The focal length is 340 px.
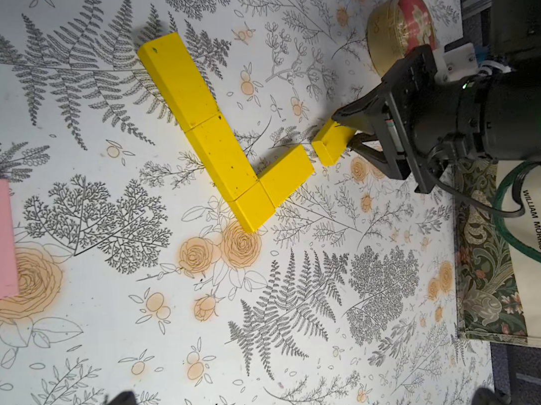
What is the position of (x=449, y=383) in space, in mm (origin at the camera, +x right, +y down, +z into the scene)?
(274, 260, 483)

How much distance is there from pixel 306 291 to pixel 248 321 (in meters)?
0.070

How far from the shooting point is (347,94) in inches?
15.16

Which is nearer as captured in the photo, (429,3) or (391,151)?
(391,151)

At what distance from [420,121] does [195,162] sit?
181 millimetres

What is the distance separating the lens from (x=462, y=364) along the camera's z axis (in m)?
0.510

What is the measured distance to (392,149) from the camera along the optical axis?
0.282 meters

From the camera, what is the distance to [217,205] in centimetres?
28.2

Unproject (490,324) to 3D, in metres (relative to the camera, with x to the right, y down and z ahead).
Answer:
(0.334, 0.174, 0.478)

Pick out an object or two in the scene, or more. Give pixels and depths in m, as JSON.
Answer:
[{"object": "tin", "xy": [402, 27], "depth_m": 0.389}, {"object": "yellow blocks", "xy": [225, 155], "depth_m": 0.272}]

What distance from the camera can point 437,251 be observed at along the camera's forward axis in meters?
0.485

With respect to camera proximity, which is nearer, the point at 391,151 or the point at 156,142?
the point at 156,142

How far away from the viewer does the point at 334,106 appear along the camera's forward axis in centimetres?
37.1

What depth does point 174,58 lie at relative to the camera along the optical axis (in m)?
0.253

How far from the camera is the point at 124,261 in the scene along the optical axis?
239 mm

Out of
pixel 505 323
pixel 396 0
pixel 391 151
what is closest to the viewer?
pixel 391 151

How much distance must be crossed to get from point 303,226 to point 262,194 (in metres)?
0.066

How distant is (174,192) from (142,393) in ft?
0.442
